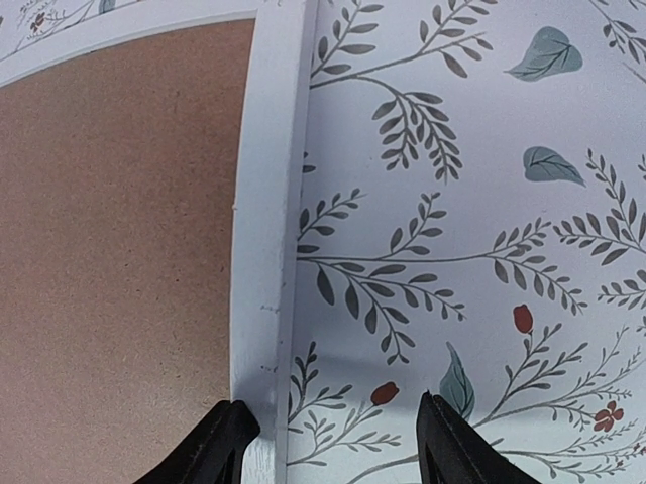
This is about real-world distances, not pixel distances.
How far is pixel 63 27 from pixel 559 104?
22.6 cm

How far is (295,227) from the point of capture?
0.102 metres

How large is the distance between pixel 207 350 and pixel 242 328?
16mm

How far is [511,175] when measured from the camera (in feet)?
0.303

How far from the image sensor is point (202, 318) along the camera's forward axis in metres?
0.102

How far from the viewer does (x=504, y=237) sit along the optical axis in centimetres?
9.4

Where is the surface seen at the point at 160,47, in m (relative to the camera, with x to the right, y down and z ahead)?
(-0.060, -0.070, 0.102)

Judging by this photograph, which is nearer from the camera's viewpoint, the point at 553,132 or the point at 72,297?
the point at 553,132

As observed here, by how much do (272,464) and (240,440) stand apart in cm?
1.9

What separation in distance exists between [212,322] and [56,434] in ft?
0.427

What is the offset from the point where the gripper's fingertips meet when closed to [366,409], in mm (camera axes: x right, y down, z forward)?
(12, 4, 10)

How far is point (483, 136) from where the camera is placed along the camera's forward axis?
93mm

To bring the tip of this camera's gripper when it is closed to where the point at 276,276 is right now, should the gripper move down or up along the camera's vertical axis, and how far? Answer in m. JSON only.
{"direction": "up", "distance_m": 0.042}

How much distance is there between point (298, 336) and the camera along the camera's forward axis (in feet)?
0.348

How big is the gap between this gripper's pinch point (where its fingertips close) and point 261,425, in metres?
0.024

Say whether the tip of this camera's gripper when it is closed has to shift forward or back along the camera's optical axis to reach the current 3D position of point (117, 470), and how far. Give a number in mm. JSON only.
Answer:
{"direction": "forward", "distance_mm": 20}

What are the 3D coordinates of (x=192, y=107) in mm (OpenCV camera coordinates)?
(-43, -43, 101)

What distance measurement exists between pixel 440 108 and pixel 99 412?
0.174m

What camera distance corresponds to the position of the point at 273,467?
0.336 ft

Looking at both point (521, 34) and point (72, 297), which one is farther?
point (72, 297)

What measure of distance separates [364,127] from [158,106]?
0.229 feet

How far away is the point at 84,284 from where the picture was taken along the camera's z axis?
10.9 cm

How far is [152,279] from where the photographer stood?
0.340 ft

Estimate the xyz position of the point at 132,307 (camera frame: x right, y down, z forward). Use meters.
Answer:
(-0.067, 0.023, 0.105)
